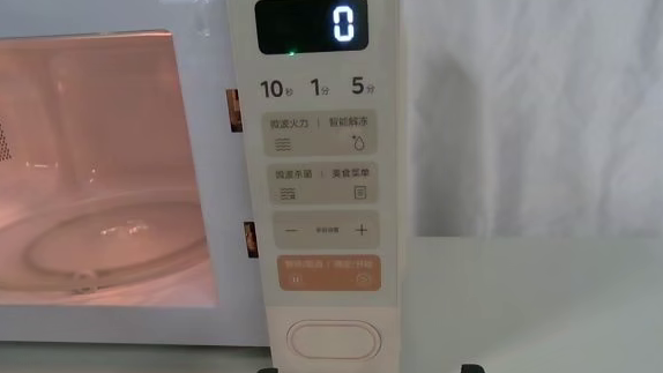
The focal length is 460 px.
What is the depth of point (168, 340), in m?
0.322
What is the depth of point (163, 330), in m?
0.316
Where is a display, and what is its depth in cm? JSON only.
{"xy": [343, 25], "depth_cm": 21.0}
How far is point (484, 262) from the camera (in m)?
0.452
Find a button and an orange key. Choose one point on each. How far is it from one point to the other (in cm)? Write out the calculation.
Button: at (334, 340), depth: about 27.8 cm
Orange key: at (328, 274), depth: about 26.0 cm
Difference in the image plane: about 4.2 cm
Depth difference = 27.8 - 26.0 = 1.8 cm
Total distance = sqrt(difference in the image plane^2 + depth difference^2) = sqrt(4.2^2 + 1.8^2) = 4.6 cm
